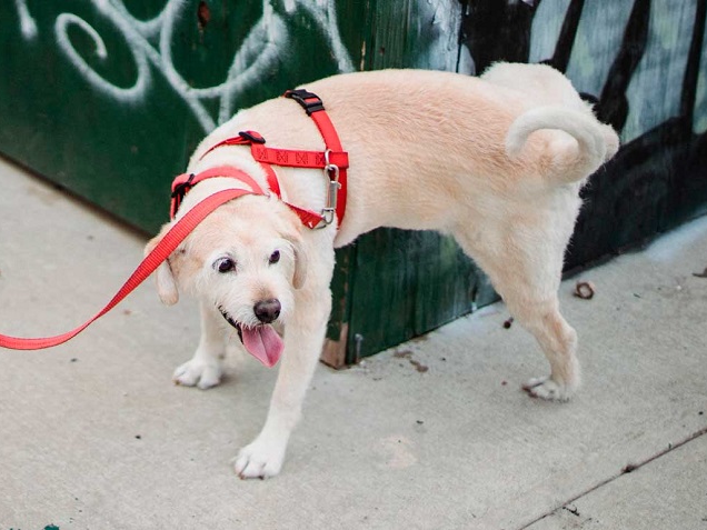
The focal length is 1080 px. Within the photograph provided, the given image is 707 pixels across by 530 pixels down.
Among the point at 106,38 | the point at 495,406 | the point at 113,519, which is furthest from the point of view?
the point at 106,38

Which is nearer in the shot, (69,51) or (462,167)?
(462,167)

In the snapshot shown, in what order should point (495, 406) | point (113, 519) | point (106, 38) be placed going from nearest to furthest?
point (113, 519) < point (495, 406) < point (106, 38)

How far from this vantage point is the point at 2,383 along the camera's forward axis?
3.81m

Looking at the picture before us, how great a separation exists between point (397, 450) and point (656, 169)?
2.08 m

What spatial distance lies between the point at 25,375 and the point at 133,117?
4.38ft

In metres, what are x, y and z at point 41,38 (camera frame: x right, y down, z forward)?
(-1.43, -1.04, 4.95)

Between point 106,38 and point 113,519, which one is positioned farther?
point 106,38

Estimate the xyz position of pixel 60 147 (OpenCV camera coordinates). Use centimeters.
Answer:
(-138, -56, 510)

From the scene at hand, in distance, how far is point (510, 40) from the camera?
3986 millimetres

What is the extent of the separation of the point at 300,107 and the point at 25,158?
2413 mm

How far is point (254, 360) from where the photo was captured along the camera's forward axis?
408 cm

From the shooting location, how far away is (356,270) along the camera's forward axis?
12.9ft

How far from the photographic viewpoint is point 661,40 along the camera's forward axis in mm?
4627

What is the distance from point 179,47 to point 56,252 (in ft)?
3.55

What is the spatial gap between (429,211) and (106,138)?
1.95m

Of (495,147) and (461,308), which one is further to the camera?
(461,308)

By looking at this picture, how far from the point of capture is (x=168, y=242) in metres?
2.93

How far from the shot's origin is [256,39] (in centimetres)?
397

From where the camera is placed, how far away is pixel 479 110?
3.44 m

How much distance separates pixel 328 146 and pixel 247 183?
36 centimetres

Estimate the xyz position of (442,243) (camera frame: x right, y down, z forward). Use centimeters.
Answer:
(35, -8, 419)

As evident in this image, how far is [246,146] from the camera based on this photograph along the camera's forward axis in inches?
128
